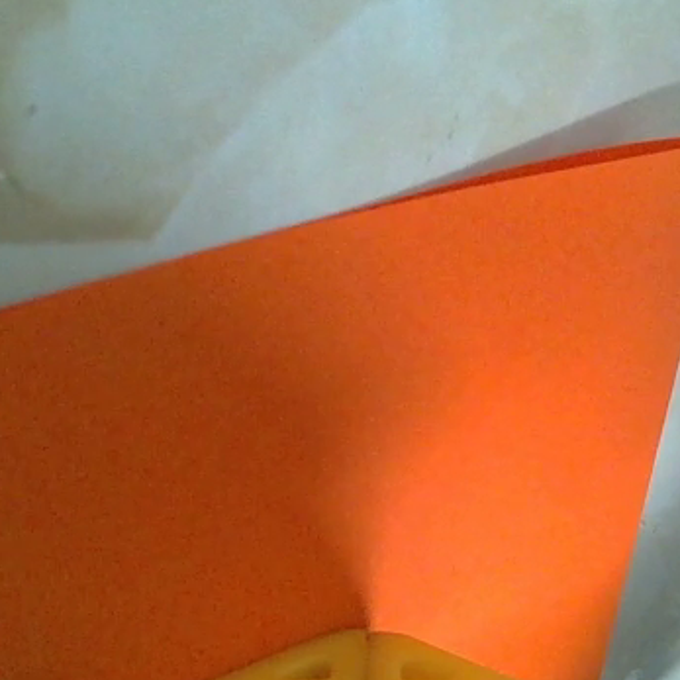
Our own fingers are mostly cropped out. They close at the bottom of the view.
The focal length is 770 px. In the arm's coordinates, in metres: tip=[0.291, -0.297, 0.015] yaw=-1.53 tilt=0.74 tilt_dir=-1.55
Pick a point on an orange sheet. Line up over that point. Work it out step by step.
Orange sheet: at (93, 496)
Going straight down, the gripper lands at: (357, 666)
Gap right in the picture ≈ -0.028 m
Gap up in the picture ≈ 0.038 m
Picture right, in the arm's axes = (cos(yaw), sin(yaw)) = (cos(-1.53), sin(-1.53)) = (0.041, -0.999)
Picture up, in the arm's axes = (-sin(yaw), cos(yaw)) = (0.999, 0.041)
Move = gap right × picture right + gap up × picture up = -0.028 × (0.041, -0.999) + 0.038 × (0.999, 0.041) = (0.037, 0.030) m
Target = tip + move = (0.291, -0.297) + (0.037, 0.030) = (0.328, -0.267) m
Distance to move = √(0.037² + 0.030²) = 0.048 m
Lined up already (within 0.02 m)? 0.048 ≥ 0.02, so no
